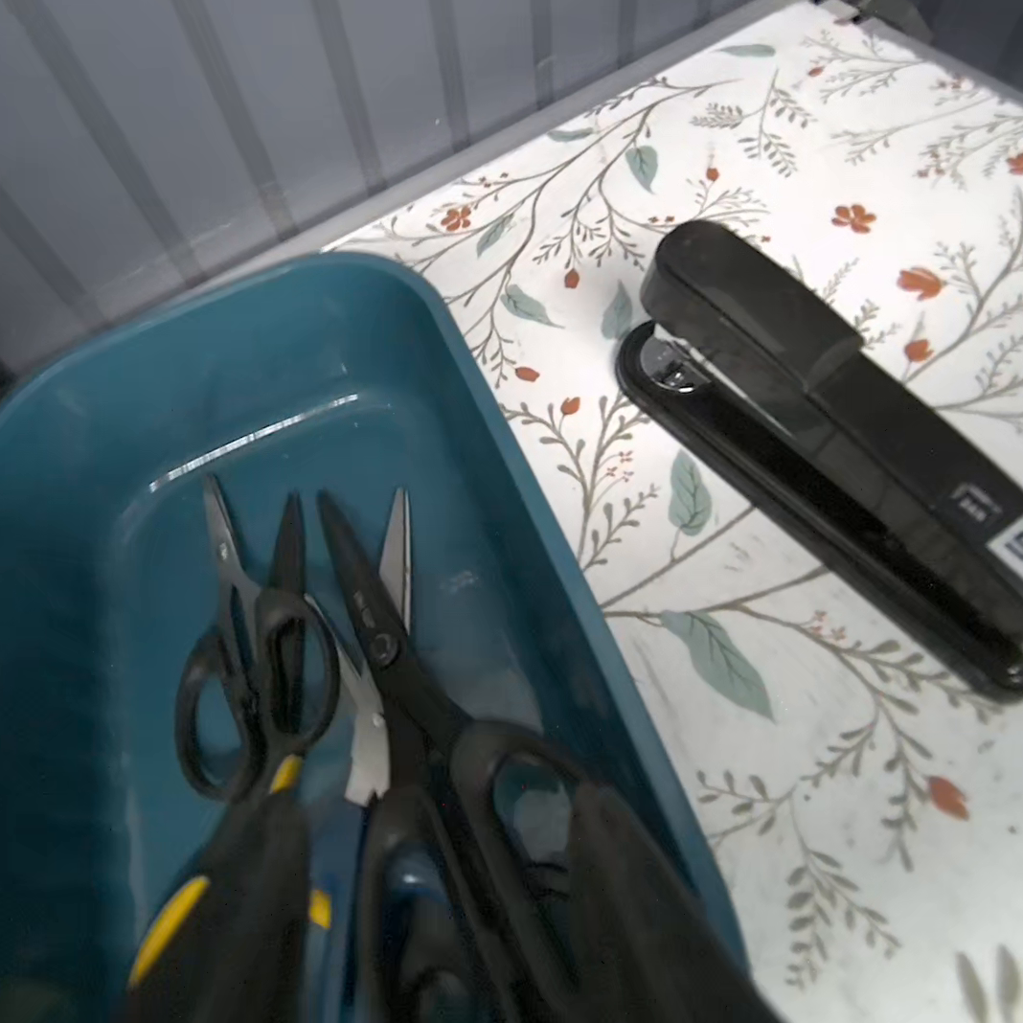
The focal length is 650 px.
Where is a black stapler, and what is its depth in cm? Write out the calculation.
Location: (747, 368)
Opposite edges: (791, 534), (912, 393)
Apparent size = √((912 − 791)² + (534 − 393)²) = 186 px
True size ≈ 5.4 cm
Distance from the camera = focal length × true size ÷ apparent size = 650 × 5.4 ÷ 186 = 18.9 cm
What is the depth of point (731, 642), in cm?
20.0
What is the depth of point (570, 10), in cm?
35.6
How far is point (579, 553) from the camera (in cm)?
22.3
